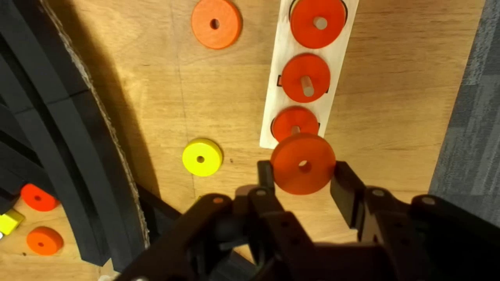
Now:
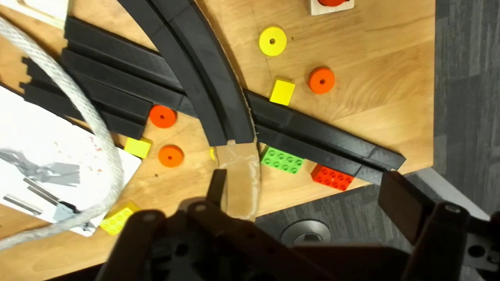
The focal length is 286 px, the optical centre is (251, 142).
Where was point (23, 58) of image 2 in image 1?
out of view
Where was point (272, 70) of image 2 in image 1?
[197, 188]
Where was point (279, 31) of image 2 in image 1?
[212, 150]
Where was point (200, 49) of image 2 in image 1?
[77, 153]
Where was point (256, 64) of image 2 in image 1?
[178, 176]
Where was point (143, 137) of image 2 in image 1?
[12, 210]
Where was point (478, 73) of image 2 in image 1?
[481, 193]
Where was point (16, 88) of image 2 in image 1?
out of view
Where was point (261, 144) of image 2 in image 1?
hidden
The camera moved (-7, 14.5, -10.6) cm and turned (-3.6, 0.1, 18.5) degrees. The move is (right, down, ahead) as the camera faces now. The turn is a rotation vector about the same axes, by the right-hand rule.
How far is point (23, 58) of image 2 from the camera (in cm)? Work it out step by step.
In image 1: out of view, so can't triangulate
Estimated depth ≈ 36.4 cm
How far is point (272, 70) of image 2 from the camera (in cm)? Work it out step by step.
In image 1: (197, 188)
Lens distortion: small
Corrected for the turn = (197, 188) rotated by (3.6, -0.1, -18.5) degrees = (211, 185)
Parallax in y = 185 - 70 = 115 px
Pixels from centre = 185 - 142 = 43 px
Depth = (focal length · move down - pixels from centre · move ahead) / parallax = (286 · 14.5 - 43 · (-10.6)) / 115 = (4147 - (-455.8)) / 115 = 4602.8 / 115 = 40.0 cm
